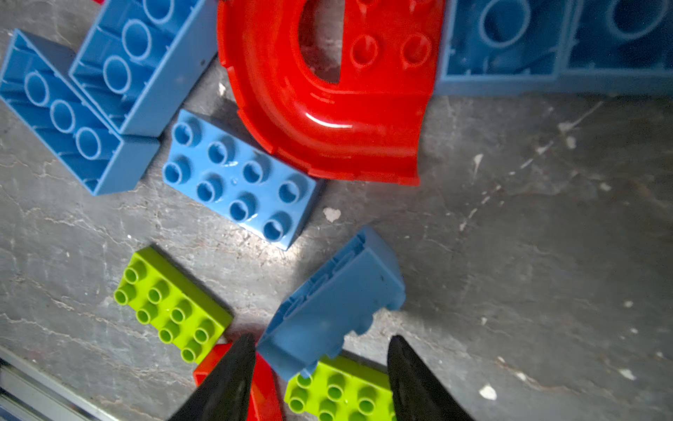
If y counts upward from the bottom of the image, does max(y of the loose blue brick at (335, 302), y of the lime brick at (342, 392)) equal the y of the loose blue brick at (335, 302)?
yes
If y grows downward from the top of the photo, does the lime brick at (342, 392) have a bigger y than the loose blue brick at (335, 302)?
yes
